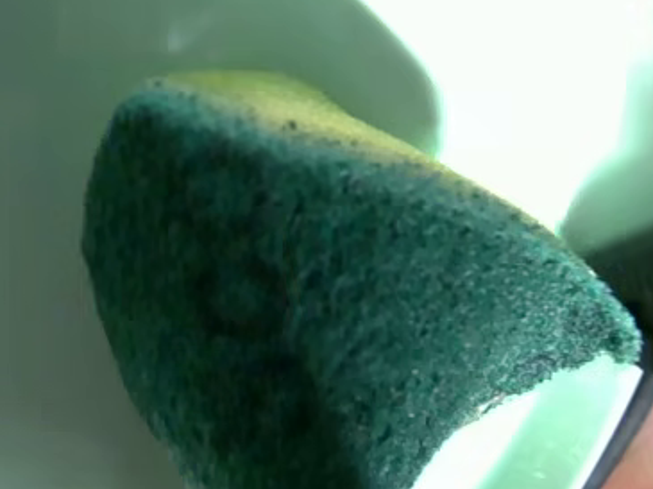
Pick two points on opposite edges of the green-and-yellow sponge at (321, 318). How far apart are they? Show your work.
Actual span ~ 5.5 cm
Edge pixels: (137, 94), (432, 454)
Span in pixels = sqrt((432 - 137)**2 + (454 - 94)**2) = 465 px
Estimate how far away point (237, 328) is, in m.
0.063
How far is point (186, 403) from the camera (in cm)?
6.9
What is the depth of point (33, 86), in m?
0.068
